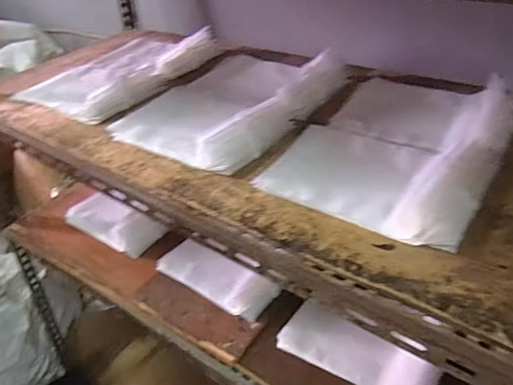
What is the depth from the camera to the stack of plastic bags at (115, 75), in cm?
97.8
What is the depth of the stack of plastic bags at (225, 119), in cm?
80.3
